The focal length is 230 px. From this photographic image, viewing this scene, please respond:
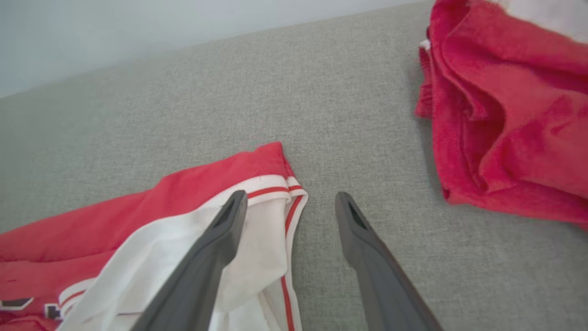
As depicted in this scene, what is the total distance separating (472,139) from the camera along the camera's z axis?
4.98 inches

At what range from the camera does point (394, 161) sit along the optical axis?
15.7 centimetres

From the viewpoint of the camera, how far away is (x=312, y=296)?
0.14 metres

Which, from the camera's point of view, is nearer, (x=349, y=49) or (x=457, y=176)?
(x=457, y=176)

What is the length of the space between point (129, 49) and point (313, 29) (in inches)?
17.34

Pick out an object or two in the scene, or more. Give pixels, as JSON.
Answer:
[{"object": "white sleeve", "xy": [257, 243]}]

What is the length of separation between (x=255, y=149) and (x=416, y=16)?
0.625 feet

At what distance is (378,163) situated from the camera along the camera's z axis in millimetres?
158

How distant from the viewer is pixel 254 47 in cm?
23.4

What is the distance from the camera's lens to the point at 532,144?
10.8 centimetres

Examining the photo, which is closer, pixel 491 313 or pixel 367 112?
pixel 491 313

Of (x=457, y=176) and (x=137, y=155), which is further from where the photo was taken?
(x=137, y=155)

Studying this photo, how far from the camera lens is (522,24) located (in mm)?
105

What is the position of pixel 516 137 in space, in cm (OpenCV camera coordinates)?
(11.2, -1.4, 10.9)

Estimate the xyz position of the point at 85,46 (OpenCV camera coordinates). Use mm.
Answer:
(-431, -247, 450)

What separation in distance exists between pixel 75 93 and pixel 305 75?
323 mm

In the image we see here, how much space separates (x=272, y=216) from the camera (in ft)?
0.45

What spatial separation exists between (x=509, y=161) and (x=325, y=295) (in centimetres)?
12.5
